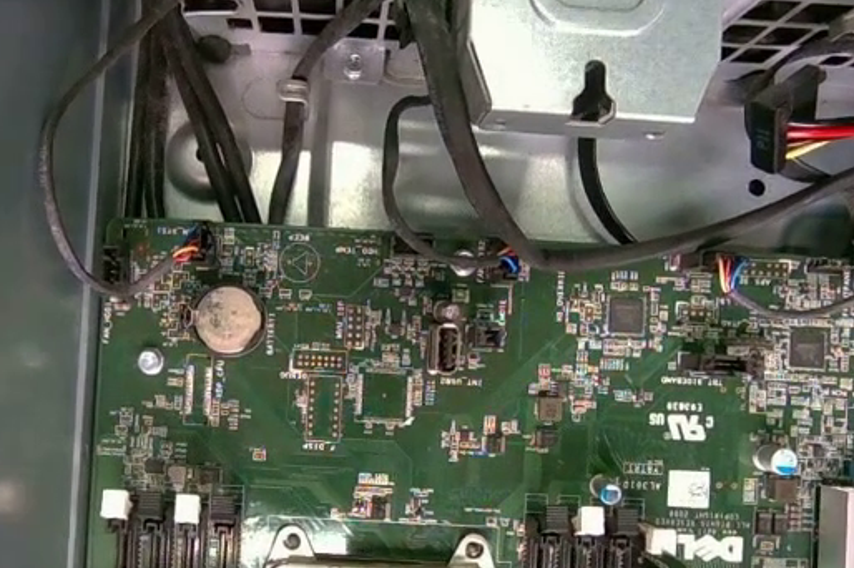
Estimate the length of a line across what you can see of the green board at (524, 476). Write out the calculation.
True size ≈ 22.6 cm
Edges: (93, 471), (817, 481)
Size in pixels = √((817 − 93)² + (481 − 471)²) = 724 px
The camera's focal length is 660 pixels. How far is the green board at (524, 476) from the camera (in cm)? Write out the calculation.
Distance from the camera = focal length × true size / size in pixels = 660 × 22.6 / 724 = 20.6 cm
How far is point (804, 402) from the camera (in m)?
0.205
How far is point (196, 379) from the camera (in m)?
0.202
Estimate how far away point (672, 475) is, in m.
0.203
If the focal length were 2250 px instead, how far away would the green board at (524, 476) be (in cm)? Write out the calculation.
Distance from the camera = focal length × true size / size in pixels = 2250 × 22.6 / 724 = 70.2 cm
